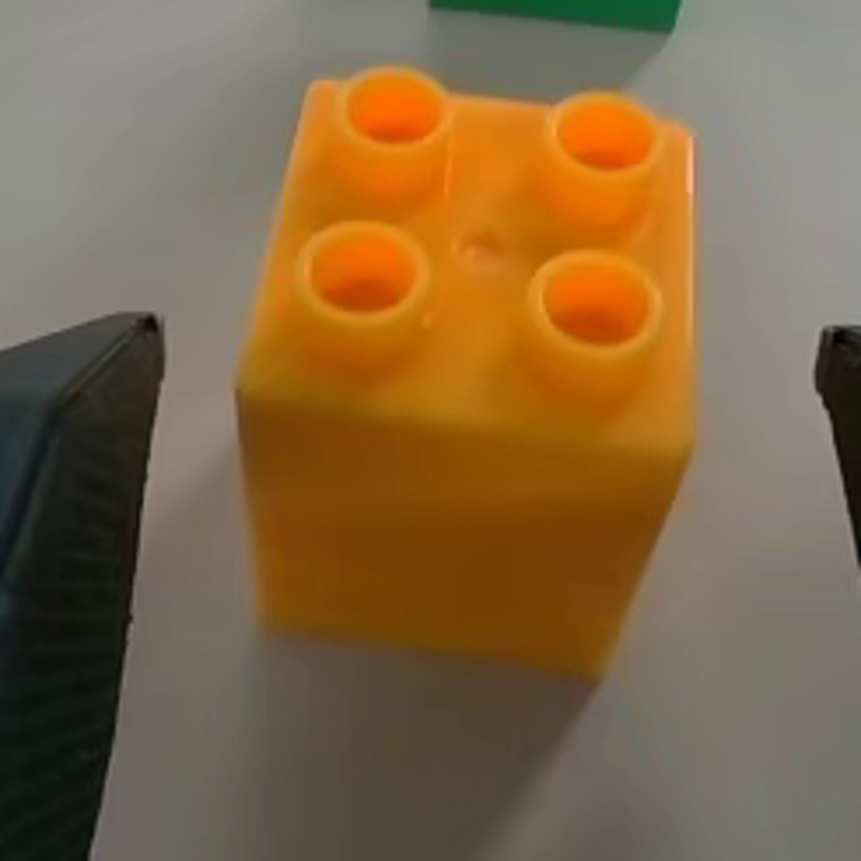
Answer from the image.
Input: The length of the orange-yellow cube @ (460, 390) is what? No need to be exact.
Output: About 5 centimeters.
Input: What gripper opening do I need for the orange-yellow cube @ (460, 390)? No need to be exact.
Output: About 3 centimeters.
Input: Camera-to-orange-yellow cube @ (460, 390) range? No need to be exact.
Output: About 9 centimeters.
